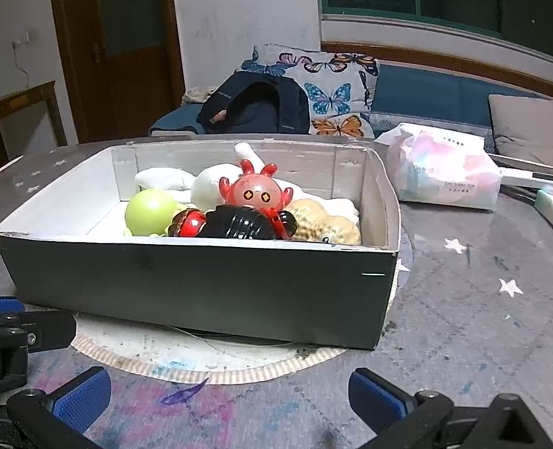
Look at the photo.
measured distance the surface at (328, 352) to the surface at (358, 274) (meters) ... 0.06
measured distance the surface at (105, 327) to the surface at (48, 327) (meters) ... 0.10
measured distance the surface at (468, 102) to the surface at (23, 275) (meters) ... 2.01
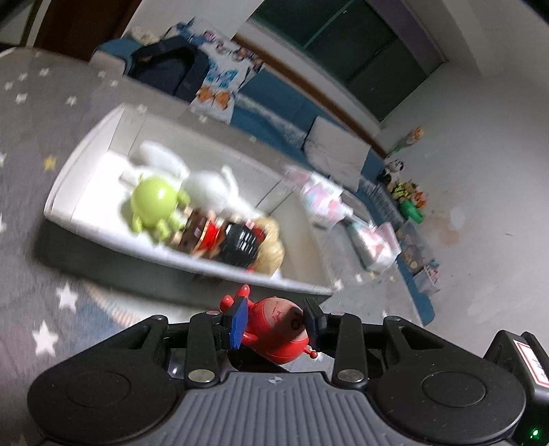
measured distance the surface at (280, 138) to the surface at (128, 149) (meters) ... 1.64
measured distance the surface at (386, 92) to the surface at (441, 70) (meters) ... 0.86
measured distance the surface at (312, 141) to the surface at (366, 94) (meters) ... 1.34
